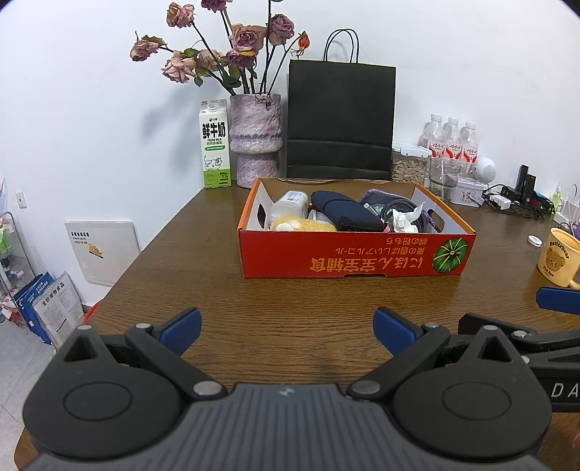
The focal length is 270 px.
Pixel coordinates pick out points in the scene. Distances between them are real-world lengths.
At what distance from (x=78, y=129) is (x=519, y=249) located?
138.0cm

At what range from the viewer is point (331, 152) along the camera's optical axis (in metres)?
0.62

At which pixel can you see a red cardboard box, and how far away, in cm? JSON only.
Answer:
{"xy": [355, 255], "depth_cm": 33.2}

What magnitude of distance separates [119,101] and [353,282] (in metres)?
0.89

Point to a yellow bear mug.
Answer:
(560,258)

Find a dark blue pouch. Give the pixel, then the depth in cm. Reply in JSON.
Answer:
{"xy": [344, 212], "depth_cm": 35.3}

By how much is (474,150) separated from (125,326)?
0.90m

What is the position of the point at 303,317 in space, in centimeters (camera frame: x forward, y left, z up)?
(29.3, -1.8, -8.4)

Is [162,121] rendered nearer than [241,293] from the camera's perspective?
No

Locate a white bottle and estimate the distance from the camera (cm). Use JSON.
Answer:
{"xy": [290, 205], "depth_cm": 40.9}

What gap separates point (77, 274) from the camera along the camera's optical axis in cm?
106.4

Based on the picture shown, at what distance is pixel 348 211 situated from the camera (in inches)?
14.04

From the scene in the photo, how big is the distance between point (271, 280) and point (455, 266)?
0.885ft

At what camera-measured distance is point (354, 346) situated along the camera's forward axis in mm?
256

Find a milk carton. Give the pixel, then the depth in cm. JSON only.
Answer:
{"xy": [214, 145], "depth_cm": 64.5}

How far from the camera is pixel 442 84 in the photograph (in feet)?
1.94

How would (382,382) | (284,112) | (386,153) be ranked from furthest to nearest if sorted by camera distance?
(284,112), (386,153), (382,382)

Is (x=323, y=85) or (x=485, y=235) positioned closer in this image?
(x=485, y=235)

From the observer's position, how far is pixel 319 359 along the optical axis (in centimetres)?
24.4

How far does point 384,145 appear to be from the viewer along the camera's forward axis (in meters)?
0.59

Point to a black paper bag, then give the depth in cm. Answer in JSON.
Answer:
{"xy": [340, 123], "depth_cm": 58.8}

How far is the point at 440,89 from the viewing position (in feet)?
1.96

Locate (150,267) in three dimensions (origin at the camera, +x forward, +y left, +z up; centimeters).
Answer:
(37.7, 21.1, -3.8)
